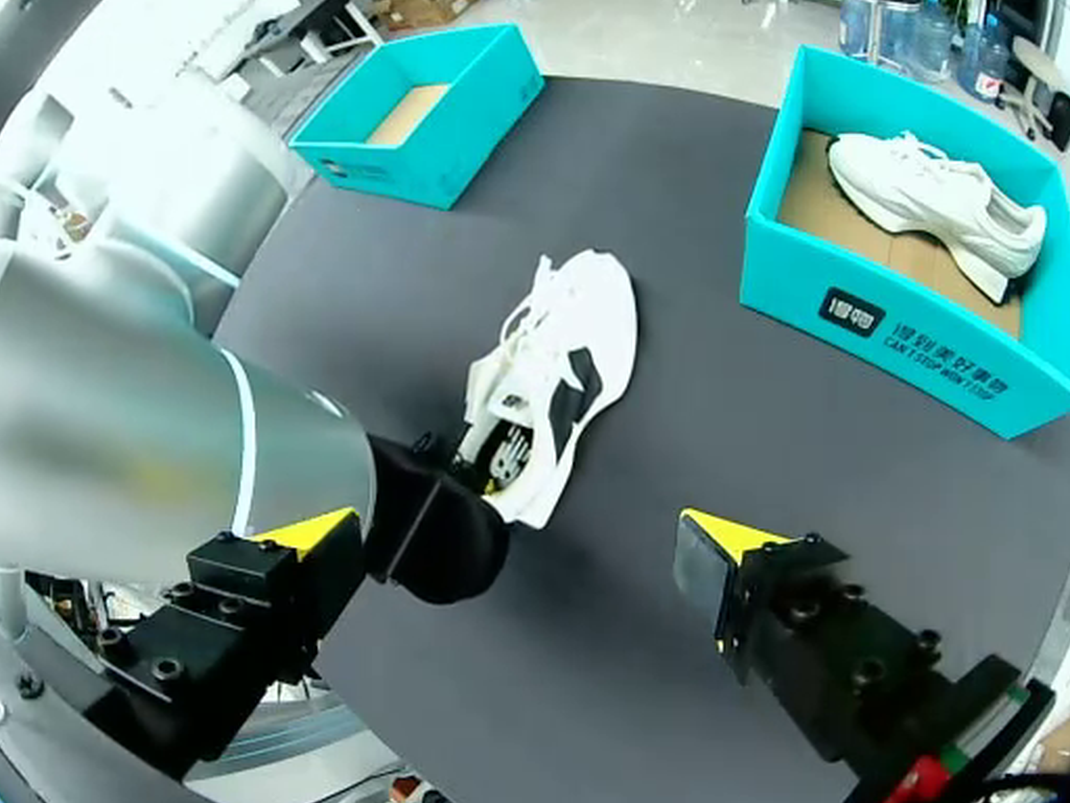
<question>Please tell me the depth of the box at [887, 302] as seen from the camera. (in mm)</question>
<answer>253 mm</answer>
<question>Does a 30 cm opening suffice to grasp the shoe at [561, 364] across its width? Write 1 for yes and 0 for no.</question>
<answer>1</answer>
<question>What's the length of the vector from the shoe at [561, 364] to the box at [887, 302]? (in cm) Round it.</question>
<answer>29 cm</answer>
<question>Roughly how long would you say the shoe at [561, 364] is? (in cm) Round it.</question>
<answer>25 cm</answer>
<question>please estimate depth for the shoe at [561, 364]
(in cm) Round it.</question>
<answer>39 cm</answer>
